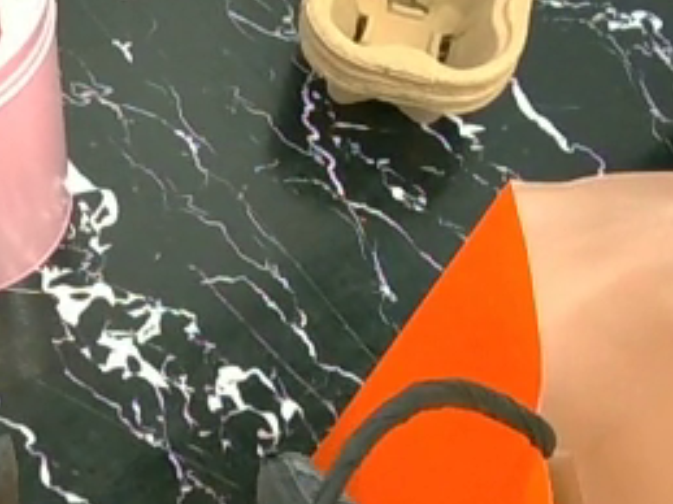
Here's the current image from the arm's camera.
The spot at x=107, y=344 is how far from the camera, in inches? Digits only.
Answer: 18.3
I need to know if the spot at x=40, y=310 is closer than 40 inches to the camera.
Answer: Yes
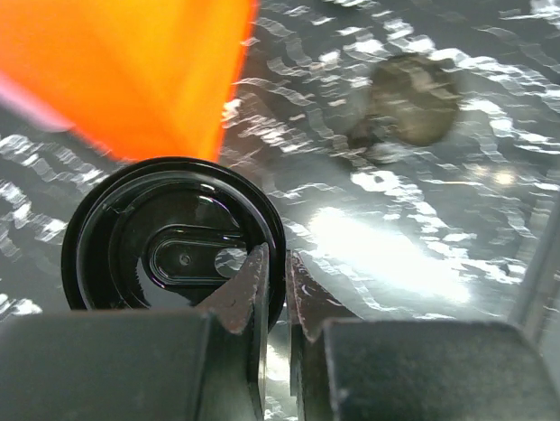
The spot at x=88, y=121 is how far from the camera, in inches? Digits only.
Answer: 10.6
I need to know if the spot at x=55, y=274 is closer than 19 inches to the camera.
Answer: Yes
